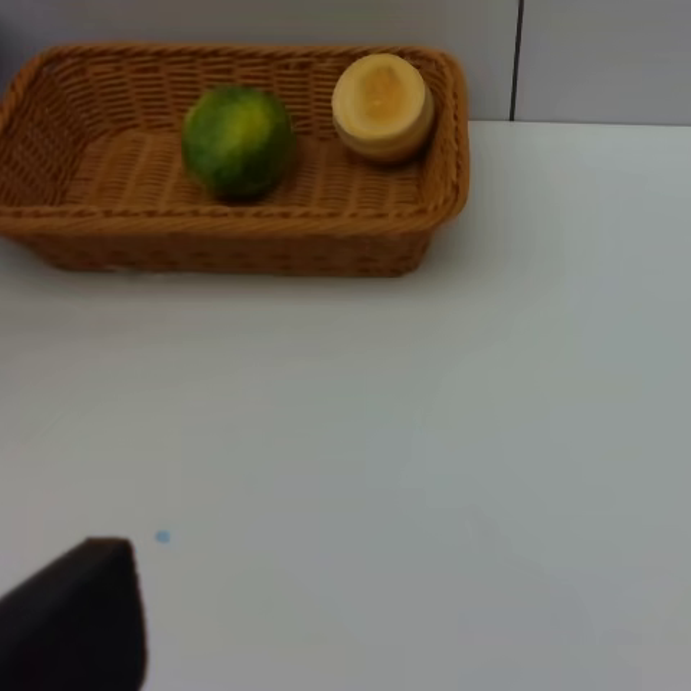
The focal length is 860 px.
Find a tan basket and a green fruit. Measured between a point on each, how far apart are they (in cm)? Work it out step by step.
Tan basket: at (98, 195), depth ≈ 57.9 cm
Green fruit: at (238, 137), depth ≈ 53.6 cm
Offset across the image ≈ 10.6 cm
Depth offset = 57.9 - 53.6 = 4.3 cm
Total distance = √(offset across the image² + depth offset²) = √(10.6² + 4.3²) = 11.4 cm
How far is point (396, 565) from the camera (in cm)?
40.4
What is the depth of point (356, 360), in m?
0.490
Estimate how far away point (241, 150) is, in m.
0.537
